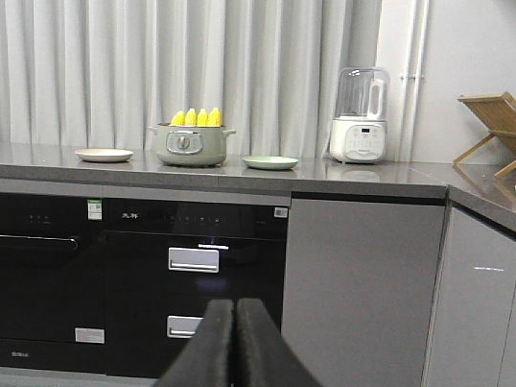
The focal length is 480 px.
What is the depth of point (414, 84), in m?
1.92
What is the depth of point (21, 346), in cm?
163.8
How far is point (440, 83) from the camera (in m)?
1.93
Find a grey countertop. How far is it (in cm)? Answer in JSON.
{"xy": [352, 177], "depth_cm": 150.0}
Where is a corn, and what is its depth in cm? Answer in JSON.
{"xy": [192, 117], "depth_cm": 170.0}
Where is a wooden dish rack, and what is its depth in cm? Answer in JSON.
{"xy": [501, 130], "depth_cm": 177.3}
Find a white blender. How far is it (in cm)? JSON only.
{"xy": [359, 115], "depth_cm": 185.7}
